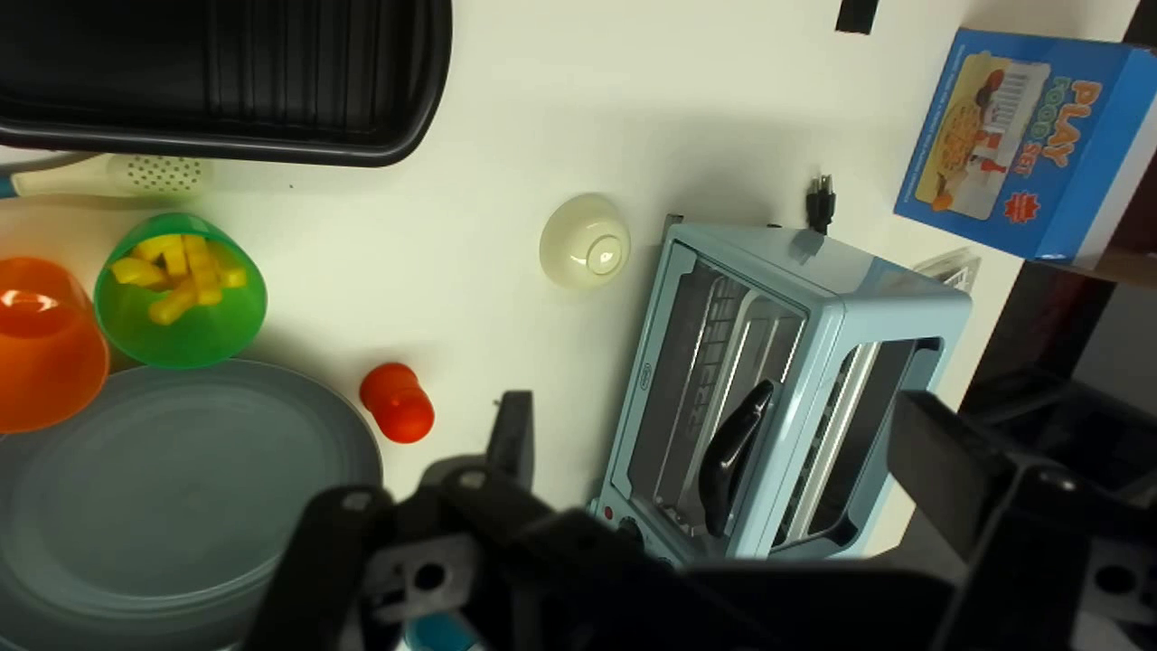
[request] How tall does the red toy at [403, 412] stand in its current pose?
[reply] 6.3 centimeters
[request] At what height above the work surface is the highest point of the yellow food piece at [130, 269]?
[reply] 4.9 centimeters
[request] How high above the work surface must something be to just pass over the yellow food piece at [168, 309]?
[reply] 4.6 centimeters
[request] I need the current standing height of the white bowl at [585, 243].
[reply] 2.9 centimeters
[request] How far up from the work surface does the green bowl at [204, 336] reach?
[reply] 7.3 centimeters
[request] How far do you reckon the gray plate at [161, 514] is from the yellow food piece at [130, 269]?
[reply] 20.0 centimeters
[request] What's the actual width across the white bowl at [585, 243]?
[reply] 7.4 centimeters
